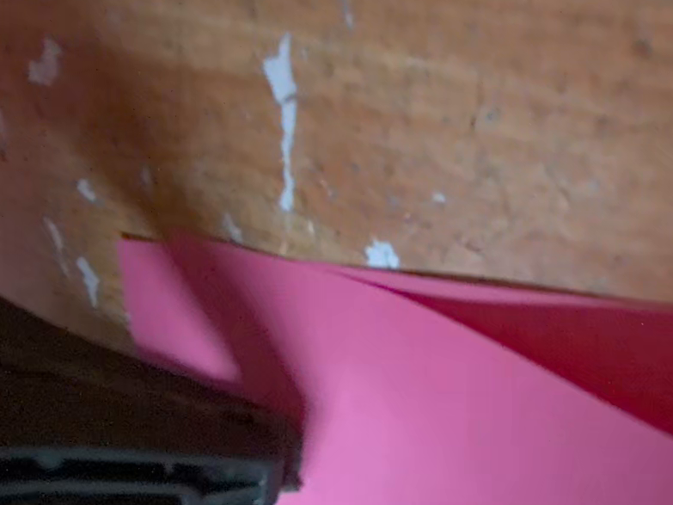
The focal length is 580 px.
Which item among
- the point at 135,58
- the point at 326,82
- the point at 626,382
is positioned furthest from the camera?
the point at 135,58

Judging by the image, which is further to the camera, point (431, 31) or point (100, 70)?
point (100, 70)

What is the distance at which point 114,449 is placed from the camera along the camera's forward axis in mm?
78

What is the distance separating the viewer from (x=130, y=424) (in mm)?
81

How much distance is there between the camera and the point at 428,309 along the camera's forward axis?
0.259 feet

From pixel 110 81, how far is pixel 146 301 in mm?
35

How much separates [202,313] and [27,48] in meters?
0.054

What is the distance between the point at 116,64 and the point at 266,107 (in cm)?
3.1

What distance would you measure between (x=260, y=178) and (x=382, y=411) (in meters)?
0.038

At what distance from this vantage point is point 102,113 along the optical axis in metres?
0.112

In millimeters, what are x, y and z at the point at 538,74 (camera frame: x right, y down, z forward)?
(23, -19, 66)

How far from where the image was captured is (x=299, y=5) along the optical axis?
8.4 centimetres

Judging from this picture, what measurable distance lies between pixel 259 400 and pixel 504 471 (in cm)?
4.5

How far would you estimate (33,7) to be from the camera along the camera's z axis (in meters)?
0.116

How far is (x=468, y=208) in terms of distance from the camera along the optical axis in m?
0.074

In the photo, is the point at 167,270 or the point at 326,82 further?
the point at 167,270

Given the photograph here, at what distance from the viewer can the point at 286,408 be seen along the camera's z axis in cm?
9.8

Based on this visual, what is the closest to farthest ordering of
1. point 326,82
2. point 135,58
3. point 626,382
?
point 626,382 → point 326,82 → point 135,58

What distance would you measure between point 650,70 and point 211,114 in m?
0.064

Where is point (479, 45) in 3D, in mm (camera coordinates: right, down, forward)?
(17, -22, 70)

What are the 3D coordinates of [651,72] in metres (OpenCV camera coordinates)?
(0.033, -0.018, 0.059)

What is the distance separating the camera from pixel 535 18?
65 millimetres

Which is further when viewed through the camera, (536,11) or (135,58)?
(135,58)
